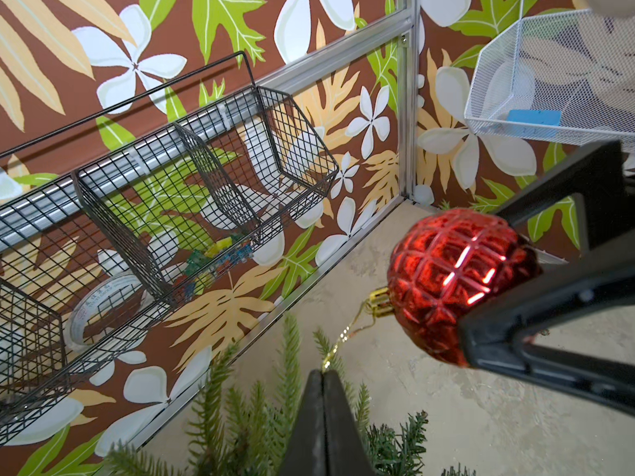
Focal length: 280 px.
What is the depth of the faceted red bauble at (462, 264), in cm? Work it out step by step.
Physical span ~ 5.1 cm
Edge pixels: (408, 336), (500, 217)
Apparent span = sqrt((500 - 408)**2 + (336 - 217)**2) = 150 px
Distance = focal length * physical span / apparent span = 280 * 5.1 / 150 = 9.5 cm
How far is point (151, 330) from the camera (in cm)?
44.6
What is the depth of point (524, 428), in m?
0.38
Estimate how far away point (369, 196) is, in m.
0.71
